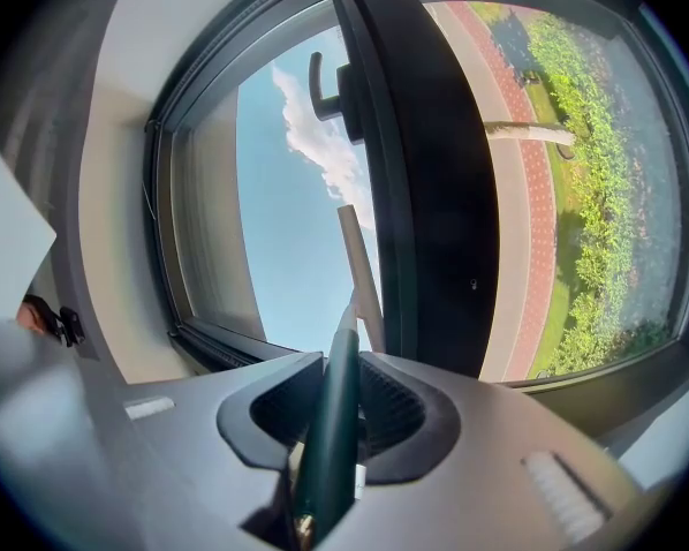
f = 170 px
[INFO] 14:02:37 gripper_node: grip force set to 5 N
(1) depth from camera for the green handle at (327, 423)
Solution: 7.0 centimeters, roughly.
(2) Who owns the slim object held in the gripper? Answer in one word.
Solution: Unknown
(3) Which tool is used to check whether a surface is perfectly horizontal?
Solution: A spirit level
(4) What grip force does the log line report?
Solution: The log line reports a grip force of 5 N.
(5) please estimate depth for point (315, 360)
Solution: That's 9.0 centimeters.
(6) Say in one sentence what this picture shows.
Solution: A gripper is holding a slim, dark green pointed object in front of a dark-framed window, with sky and greenery outside.
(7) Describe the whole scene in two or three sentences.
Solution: A gripper holds a slim dark green object with a pointed tip in front of a dark-framed window. Blue sky with white clouds shows on the left side of the frame, and a paved path with a red strip runs beside green bushes on the right. The view is rounded and distorted, as if through a fisheye lens.
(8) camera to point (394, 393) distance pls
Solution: Depth: 6.9 centimeters.
